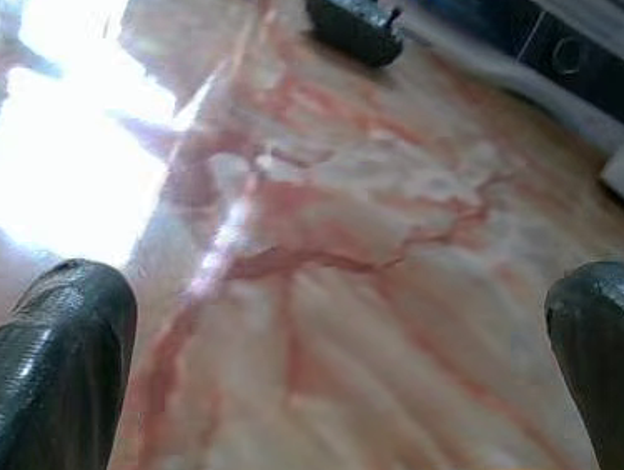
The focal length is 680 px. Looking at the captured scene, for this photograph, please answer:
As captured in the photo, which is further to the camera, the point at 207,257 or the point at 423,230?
the point at 423,230

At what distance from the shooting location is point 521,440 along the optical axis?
0.866 ft

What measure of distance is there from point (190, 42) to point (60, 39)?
96 millimetres

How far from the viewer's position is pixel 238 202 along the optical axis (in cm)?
28.9

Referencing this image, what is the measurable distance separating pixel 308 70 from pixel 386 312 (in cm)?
24.3

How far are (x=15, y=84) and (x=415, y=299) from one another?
194mm

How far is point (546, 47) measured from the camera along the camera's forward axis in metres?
0.93

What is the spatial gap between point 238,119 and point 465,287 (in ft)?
0.48

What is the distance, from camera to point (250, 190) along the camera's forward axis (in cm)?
30.3

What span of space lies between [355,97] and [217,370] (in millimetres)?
314

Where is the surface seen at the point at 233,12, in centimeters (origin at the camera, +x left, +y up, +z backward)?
(5.7, 16.2, -49.2)

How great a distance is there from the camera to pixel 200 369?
203 millimetres

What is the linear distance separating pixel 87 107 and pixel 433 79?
1.429ft

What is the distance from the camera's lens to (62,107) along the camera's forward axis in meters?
0.28

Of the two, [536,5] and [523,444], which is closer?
[523,444]

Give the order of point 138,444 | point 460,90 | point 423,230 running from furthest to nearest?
point 460,90 → point 423,230 → point 138,444

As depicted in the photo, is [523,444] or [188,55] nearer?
[523,444]

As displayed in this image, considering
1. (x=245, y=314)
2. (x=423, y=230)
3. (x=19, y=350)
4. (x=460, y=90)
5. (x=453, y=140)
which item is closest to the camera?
(x=19, y=350)

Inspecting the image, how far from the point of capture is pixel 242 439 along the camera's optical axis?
19.1 cm

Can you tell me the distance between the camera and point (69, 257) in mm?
210

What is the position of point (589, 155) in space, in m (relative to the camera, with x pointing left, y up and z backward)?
(-0.311, 0.088, -0.753)

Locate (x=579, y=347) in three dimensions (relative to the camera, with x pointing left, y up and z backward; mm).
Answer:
(-37, -16, -92)

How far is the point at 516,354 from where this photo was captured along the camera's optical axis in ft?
1.04
